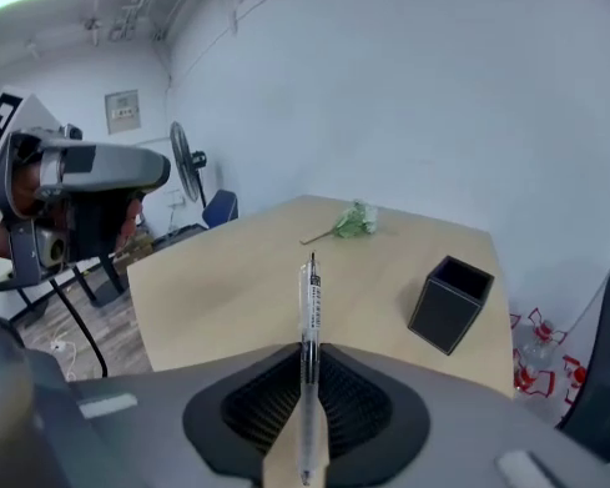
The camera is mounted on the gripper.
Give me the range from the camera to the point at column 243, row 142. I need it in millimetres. The depth is 1400 mm.
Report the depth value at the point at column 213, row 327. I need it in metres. 0.332 m from the camera.
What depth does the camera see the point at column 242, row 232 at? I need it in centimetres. It's roughly 71.9 cm from the lens.
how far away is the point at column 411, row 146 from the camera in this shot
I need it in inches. Approximately 27.6 in.
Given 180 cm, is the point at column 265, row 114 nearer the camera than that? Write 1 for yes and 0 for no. 1
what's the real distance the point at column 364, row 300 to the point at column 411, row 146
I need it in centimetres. The distance is about 71.1 cm.
